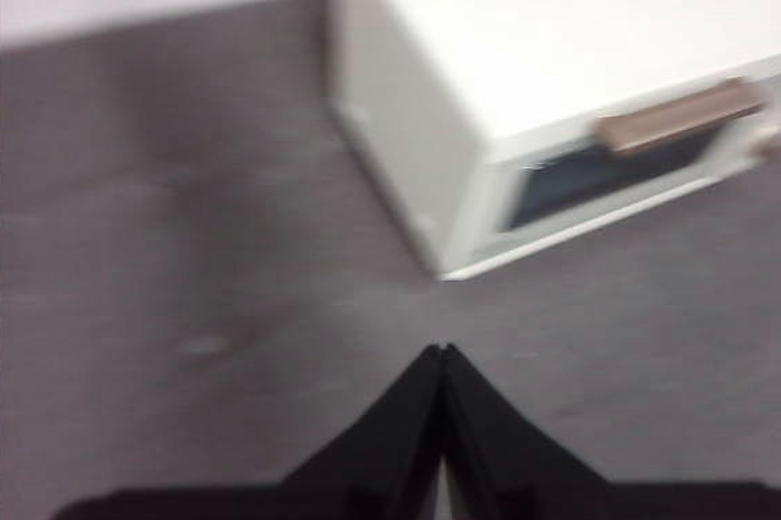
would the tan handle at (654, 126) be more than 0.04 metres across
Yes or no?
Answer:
no
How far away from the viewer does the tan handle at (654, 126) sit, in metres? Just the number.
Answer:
0.401
